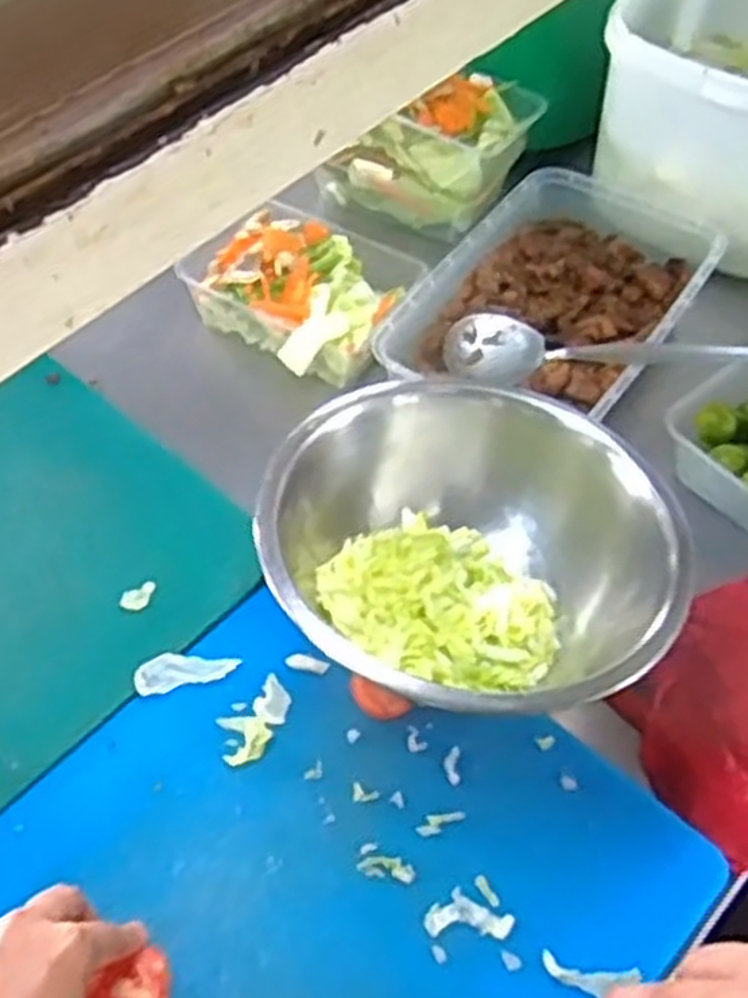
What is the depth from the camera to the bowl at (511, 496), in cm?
61.2
